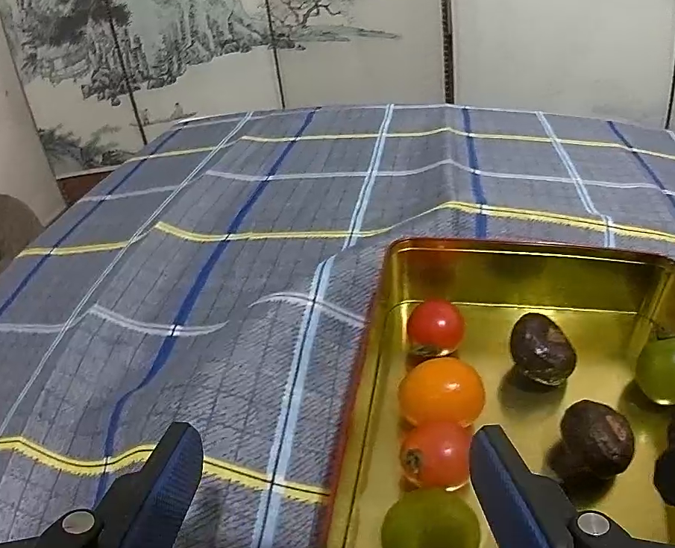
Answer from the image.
Query: I want to know how far the spot at (183, 247) is from the camera. (Unit: centimeters) Round it.
Result: roughly 36 cm
Query: Less than 240 cm between the lens and the spot at (55, 69)? True or false?
Result: true
Query: I need to know: is the spot at (73, 94) over 200 cm from the camera? True or false?
Result: false
Query: Give me the range from the camera to the spot at (209, 537). (Unit: centimeters) Round it.
Result: roughly 16 cm
Query: 40 cm — is the spot at (368, 415) closer than that to the camera? True or false?
Result: true
